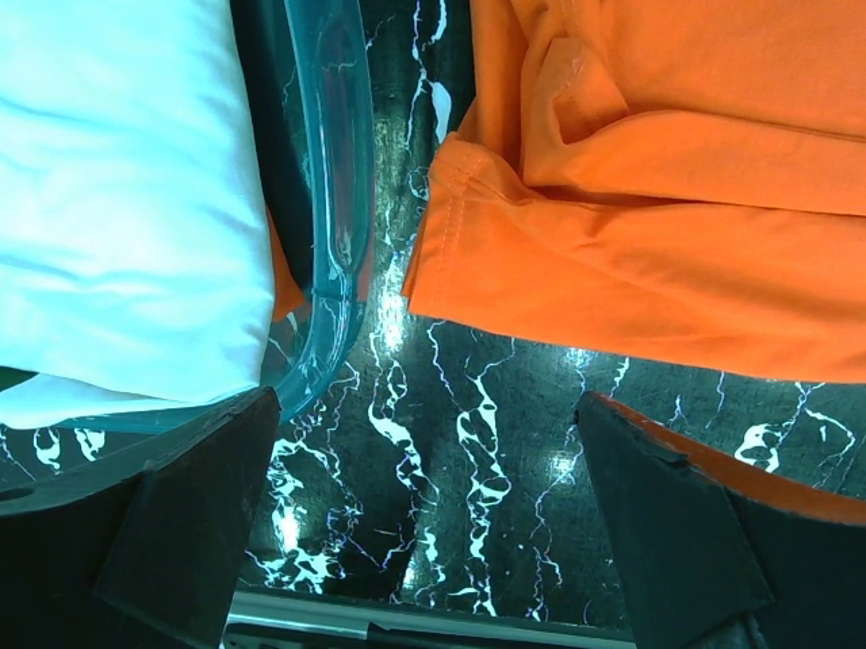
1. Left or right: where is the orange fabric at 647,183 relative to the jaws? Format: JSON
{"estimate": "right"}
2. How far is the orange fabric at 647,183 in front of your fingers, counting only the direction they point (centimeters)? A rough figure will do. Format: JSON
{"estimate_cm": 12}
